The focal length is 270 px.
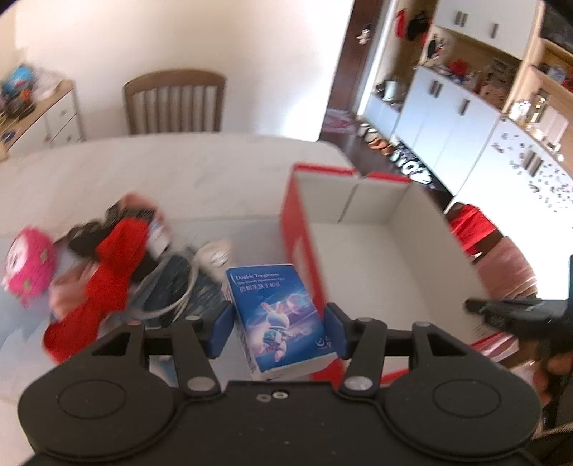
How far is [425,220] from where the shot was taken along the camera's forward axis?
352 millimetres

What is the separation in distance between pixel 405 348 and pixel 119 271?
25.4 cm

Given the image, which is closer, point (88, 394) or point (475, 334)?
point (88, 394)

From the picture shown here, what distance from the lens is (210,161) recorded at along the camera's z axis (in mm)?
476

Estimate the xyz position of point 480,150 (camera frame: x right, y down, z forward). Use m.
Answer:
(1.325, -0.629, 1.337)

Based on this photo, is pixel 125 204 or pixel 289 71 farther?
pixel 289 71

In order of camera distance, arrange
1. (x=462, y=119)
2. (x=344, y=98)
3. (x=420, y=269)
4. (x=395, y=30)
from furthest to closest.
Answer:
(x=344, y=98) > (x=395, y=30) > (x=462, y=119) > (x=420, y=269)

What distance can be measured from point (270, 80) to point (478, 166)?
1.435 m

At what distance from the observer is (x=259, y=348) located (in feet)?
0.392

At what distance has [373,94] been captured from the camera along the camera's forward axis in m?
2.360

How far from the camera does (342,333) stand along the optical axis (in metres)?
0.103

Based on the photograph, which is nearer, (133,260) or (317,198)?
(133,260)

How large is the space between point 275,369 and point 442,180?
2.125m

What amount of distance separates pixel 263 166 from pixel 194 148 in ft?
0.493

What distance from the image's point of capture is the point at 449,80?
143.5cm

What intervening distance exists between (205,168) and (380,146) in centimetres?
221.9

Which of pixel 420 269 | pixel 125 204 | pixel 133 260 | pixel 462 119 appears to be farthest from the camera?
pixel 462 119

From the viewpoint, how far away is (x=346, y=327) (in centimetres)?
10.3

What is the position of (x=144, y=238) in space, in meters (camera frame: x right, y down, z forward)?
(-0.149, -0.007, 0.264)

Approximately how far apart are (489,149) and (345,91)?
69.46 inches

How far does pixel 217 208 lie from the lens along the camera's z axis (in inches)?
15.70

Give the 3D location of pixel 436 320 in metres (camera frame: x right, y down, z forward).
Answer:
(0.216, 0.106, 0.320)

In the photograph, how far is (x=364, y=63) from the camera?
7.414ft
